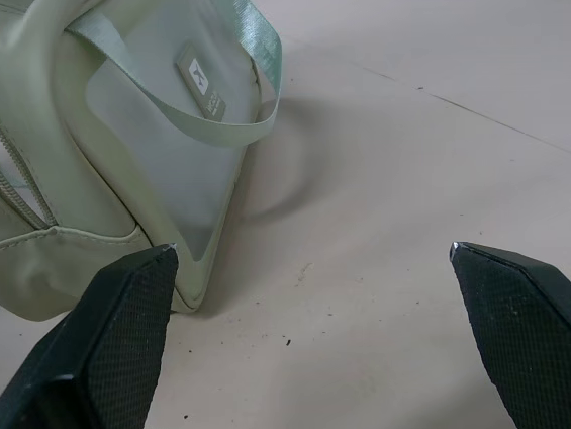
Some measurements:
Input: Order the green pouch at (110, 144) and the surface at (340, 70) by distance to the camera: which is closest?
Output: The green pouch at (110, 144) sits closer.
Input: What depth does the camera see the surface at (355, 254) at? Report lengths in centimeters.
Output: The surface at (355, 254) sits about 20.6 centimeters away.
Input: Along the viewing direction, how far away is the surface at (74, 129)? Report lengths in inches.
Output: About 5.1 inches from the camera.
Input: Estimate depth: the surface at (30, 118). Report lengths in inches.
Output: About 4.9 inches.
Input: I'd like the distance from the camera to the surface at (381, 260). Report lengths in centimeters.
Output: About 19.9 centimeters.
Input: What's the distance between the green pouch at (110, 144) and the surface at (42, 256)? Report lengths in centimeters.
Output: Estimated: 5.0 centimeters.
